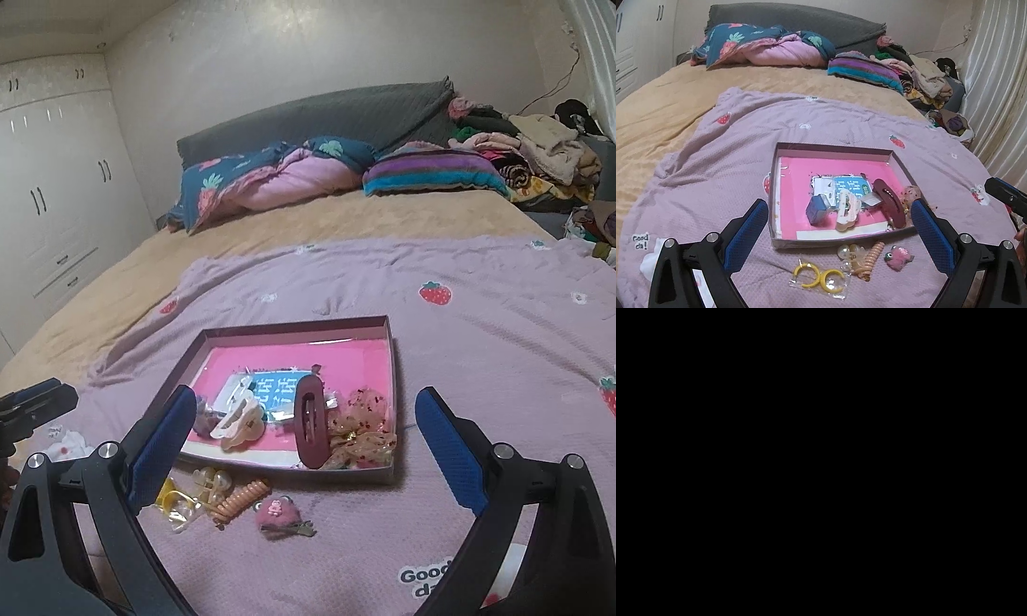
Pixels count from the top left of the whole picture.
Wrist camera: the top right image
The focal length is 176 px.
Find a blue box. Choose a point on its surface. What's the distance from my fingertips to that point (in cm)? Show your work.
Where the fingertips would meet: at (838, 199), depth ≈ 13.1 cm
Blue box: at (817, 209), depth ≈ 25.5 cm
Ahead = object depth − fingertip depth = 25.5 − 13.1 = 12.4 cm
Right of the fingertips ≈ -3.1 cm
Down from the fingertips ≈ 5.1 cm
Total distance = √(ahead² + right² + down²) = √(12.4² + (-3.1)² + 5.1²) = 13.8 cm
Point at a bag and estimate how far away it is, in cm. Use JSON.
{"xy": [820, 278], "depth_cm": 19.8}
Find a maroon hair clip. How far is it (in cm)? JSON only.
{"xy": [889, 202], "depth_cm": 31.2}
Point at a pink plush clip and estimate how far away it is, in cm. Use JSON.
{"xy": [897, 258], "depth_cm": 23.3}
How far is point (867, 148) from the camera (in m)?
0.442
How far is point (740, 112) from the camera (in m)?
0.464
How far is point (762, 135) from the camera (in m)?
0.413
